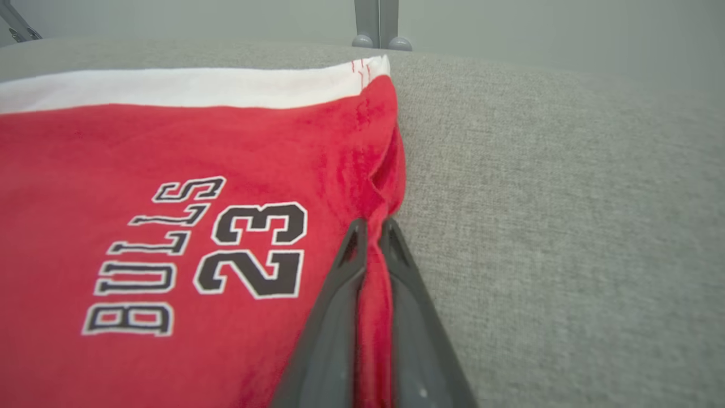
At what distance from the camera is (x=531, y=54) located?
1.359ft

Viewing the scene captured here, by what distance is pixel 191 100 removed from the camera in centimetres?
14.0

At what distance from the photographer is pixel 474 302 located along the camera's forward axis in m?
0.080

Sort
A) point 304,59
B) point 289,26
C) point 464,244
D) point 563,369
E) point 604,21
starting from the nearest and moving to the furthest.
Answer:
1. point 563,369
2. point 464,244
3. point 304,59
4. point 604,21
5. point 289,26

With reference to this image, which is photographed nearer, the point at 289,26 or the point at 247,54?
the point at 247,54

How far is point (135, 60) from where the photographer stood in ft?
0.590

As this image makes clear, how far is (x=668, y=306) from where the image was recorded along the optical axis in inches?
2.99

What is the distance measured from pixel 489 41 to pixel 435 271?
1.515 ft

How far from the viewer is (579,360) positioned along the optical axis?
0.231ft

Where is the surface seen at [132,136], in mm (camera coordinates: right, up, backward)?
(-106, 31, -126)

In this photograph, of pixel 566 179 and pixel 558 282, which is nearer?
pixel 558 282

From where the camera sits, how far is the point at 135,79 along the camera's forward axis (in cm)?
15.3

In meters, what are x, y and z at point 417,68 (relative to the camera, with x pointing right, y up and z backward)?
(0.031, 0.076, -0.156)

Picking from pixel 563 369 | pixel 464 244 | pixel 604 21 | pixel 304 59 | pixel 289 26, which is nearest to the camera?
pixel 563 369

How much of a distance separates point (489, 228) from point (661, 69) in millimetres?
507

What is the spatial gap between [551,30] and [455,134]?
1.329 ft

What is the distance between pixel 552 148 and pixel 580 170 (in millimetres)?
14

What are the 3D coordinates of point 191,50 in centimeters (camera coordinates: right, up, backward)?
(-11.6, 10.3, -18.5)

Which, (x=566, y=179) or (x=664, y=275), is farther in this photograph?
(x=566, y=179)

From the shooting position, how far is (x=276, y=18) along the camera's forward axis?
498 mm

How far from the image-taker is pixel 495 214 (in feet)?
0.315

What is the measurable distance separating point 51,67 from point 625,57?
0.631 metres
